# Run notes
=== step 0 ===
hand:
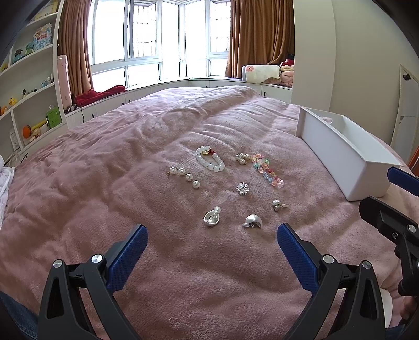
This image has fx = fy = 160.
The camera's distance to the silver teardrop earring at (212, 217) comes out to 21 cm.
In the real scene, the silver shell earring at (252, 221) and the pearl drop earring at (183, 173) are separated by 14 cm, point to point.
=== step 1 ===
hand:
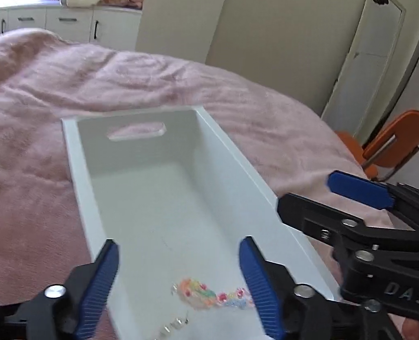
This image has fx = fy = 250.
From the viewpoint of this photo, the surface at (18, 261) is 19 cm away.
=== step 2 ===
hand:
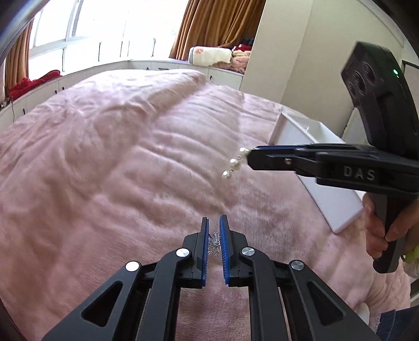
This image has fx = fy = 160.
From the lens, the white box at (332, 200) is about 24 cm away.
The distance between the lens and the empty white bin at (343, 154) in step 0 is 24 cm.
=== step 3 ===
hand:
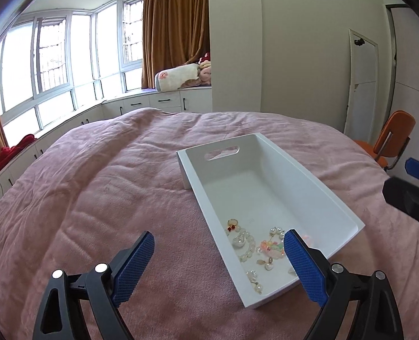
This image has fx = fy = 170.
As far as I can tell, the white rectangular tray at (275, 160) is 32 cm from the camera.
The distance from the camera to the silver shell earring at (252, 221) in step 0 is 21 cm.
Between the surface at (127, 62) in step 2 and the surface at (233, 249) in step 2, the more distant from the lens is the surface at (127, 62) in step 2.
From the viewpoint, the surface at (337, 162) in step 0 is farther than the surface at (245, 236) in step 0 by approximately 7 cm.
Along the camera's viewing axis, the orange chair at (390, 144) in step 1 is 74 cm out.
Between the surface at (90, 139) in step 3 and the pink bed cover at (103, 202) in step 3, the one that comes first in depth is the pink bed cover at (103, 202) in step 3.
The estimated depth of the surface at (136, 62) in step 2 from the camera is 143 cm.
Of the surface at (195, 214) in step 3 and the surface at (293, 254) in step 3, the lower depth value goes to the surface at (293, 254) in step 3.
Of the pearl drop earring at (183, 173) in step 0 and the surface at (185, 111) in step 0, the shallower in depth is the pearl drop earring at (183, 173) in step 0.
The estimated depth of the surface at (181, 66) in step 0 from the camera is 245 cm.
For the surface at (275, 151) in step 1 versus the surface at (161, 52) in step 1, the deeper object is the surface at (161, 52) in step 1.
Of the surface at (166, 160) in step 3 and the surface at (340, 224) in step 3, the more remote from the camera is the surface at (166, 160) in step 3.
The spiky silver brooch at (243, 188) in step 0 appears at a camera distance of 25 cm.
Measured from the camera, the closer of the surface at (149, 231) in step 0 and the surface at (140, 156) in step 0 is the surface at (149, 231) in step 0.
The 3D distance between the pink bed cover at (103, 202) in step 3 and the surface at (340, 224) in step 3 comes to 44 cm.
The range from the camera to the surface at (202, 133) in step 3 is 63 cm.
